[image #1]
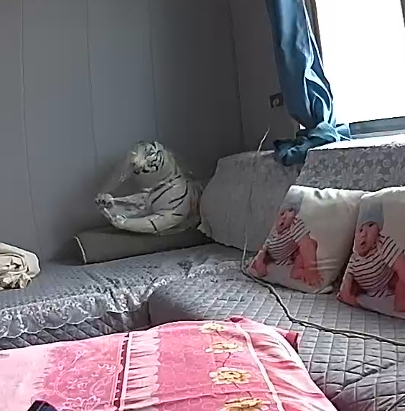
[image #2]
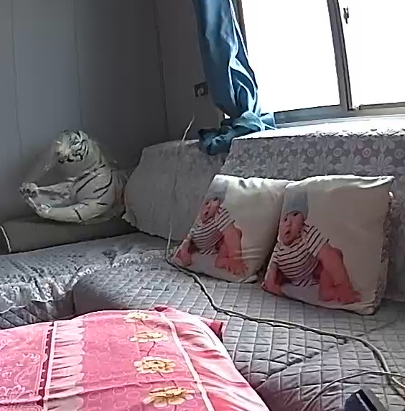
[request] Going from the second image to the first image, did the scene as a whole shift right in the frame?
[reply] yes
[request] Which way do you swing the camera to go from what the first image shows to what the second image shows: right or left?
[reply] right
